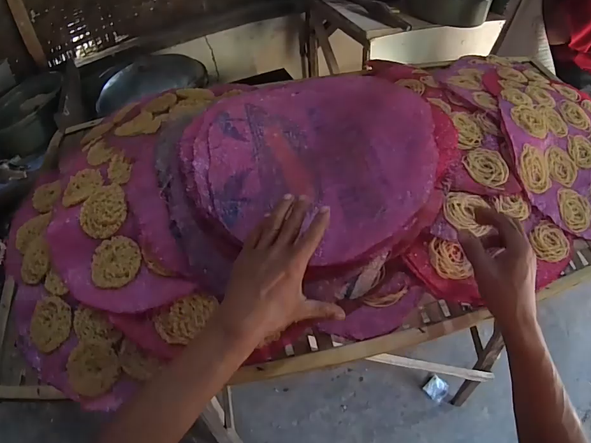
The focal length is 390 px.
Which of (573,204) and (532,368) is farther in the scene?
(573,204)

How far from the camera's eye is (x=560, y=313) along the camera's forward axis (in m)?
1.330

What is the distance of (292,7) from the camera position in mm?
1570

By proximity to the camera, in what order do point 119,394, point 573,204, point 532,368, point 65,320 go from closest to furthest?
point 532,368
point 119,394
point 65,320
point 573,204

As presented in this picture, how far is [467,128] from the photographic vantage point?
57.7 centimetres

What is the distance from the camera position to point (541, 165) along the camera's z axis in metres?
0.534

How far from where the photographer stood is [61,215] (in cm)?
52.0

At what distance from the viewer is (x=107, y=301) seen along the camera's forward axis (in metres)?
0.455

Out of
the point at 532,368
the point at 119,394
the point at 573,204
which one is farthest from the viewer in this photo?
the point at 573,204

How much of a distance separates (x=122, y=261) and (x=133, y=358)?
0.128 m

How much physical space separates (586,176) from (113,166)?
787 mm

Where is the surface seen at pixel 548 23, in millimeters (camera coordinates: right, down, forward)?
(737, -574, 854)

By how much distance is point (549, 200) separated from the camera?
516 mm

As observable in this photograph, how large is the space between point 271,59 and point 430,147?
142.7 centimetres

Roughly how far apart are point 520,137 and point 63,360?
2.449 ft

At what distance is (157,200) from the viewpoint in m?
0.508

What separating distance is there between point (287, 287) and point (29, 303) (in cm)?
39.2

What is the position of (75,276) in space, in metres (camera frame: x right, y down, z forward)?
(-0.303, 0.077, 0.476)

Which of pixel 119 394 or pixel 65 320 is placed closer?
pixel 119 394

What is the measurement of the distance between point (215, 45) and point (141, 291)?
4.745 feet

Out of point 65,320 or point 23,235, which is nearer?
point 65,320

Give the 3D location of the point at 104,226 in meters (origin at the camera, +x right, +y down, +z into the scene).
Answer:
(-0.266, 0.009, 0.500)

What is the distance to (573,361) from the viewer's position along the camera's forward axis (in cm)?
119.0
